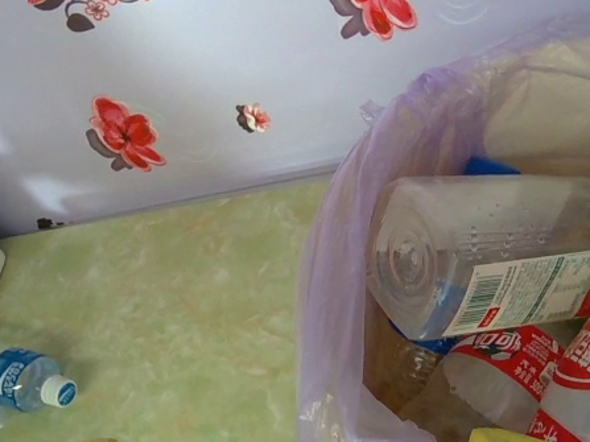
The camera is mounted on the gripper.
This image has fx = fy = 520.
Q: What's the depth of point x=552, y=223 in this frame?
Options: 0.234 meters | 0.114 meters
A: 0.234 meters
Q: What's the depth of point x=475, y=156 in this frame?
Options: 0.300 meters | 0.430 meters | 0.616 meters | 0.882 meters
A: 0.300 meters
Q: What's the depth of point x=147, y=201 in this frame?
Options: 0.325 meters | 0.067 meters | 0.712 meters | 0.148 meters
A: 0.712 meters
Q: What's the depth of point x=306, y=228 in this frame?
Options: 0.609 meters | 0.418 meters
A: 0.609 meters
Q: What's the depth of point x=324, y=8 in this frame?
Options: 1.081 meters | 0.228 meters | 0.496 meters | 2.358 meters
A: 0.496 meters
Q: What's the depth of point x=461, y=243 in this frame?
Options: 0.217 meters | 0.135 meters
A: 0.217 meters
